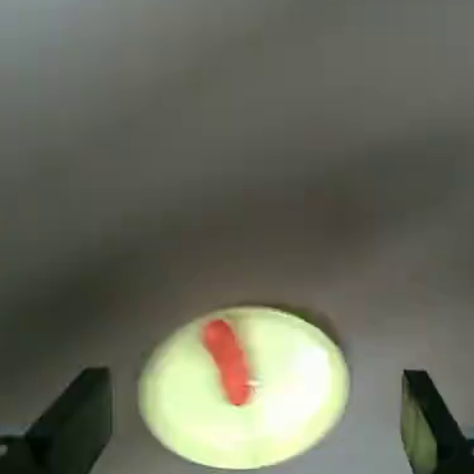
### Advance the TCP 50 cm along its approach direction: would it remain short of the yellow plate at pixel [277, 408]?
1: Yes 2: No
2

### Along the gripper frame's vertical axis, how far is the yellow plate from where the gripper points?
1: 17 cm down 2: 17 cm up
1

